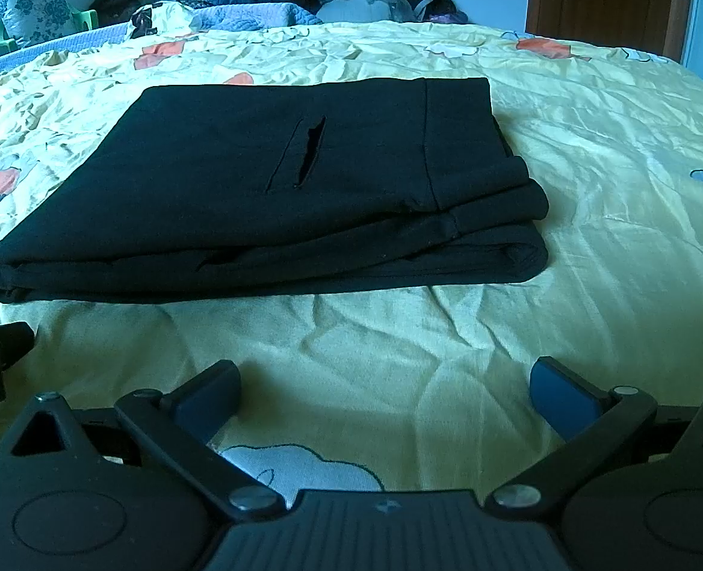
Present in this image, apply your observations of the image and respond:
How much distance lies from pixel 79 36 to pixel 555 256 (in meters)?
1.374

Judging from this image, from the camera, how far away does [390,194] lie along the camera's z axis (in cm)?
18.5

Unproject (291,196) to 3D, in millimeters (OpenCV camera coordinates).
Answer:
(-27, -39, 197)

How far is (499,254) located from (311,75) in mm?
326

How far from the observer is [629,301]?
169 mm

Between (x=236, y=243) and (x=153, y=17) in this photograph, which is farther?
(x=153, y=17)

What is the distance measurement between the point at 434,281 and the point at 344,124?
0.381ft

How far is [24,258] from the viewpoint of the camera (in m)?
0.177

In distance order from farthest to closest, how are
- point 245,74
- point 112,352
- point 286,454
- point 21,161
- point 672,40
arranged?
point 672,40
point 245,74
point 21,161
point 112,352
point 286,454

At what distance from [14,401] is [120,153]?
0.589ft

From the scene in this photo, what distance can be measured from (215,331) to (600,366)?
5.81 inches

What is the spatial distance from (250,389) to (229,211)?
0.081 m

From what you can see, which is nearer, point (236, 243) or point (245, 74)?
point (236, 243)

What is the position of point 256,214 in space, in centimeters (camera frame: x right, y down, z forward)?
(-4.0, -3.0, 18.6)

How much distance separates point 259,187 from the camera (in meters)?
0.210

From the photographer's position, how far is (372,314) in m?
0.176

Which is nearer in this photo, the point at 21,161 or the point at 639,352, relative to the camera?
the point at 639,352

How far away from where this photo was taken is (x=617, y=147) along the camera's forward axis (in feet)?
0.908

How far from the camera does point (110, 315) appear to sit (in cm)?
18.1

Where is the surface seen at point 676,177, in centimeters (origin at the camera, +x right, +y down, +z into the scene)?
(22.1, -7.2, 24.4)

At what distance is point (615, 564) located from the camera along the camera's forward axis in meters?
0.040

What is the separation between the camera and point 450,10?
1.947 meters

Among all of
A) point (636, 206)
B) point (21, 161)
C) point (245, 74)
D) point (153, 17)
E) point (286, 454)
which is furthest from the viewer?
point (153, 17)
